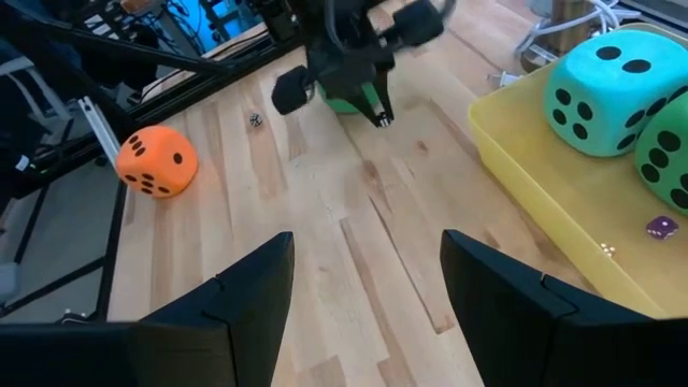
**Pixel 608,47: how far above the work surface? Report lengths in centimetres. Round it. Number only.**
8

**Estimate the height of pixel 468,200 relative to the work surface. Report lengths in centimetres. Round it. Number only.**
0

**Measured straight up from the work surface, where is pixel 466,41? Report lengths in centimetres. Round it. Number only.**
0

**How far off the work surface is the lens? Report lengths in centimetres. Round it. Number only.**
32

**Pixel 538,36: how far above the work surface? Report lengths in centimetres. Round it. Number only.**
4

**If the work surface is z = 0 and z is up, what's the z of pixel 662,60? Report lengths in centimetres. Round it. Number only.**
8

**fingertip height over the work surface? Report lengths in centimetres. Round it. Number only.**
22

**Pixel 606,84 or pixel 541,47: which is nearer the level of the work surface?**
pixel 541,47

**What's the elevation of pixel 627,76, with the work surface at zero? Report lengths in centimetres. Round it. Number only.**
8

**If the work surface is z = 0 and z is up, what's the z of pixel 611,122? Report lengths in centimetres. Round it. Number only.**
6

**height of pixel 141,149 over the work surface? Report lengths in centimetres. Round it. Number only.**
8

